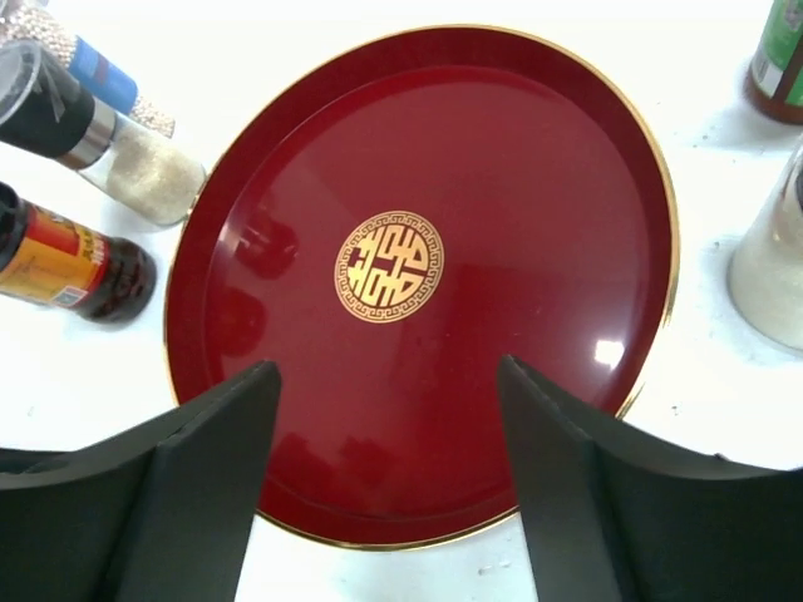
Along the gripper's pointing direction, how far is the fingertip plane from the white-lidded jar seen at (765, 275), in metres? 0.042 meters.
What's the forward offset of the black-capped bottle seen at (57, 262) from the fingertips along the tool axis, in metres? 0.139 meters.
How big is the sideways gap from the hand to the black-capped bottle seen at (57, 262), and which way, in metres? 0.213 meters to the left.
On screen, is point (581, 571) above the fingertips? No.
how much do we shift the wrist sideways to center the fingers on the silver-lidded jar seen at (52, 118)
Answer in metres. 0.197 meters to the left.
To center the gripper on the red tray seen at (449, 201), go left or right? Right.
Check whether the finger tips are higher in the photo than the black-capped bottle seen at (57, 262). No.
